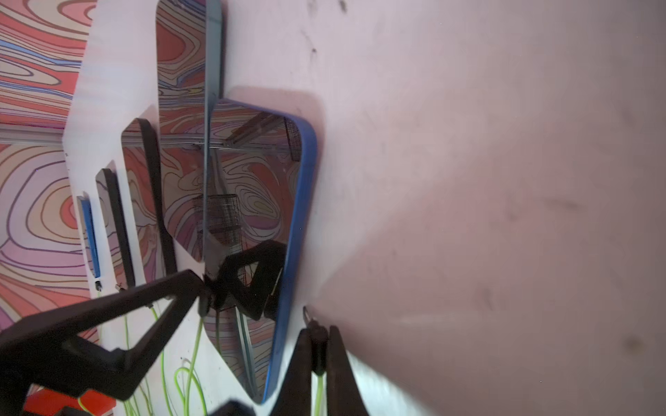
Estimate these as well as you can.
Which one is farther, camera-wise: the plug @ (306, 312) or point (151, 396)?
(1) the plug @ (306, 312) (2) point (151, 396)
2
From this vantage point, how far off is point (354, 210)?
(1) 9 cm (2) 5 cm
1
distance from camera to point (346, 288)?
(1) 10 cm (2) 18 cm
1
So how far away from us is point (597, 276) in this picture?
(1) 5 cm (2) 8 cm
1
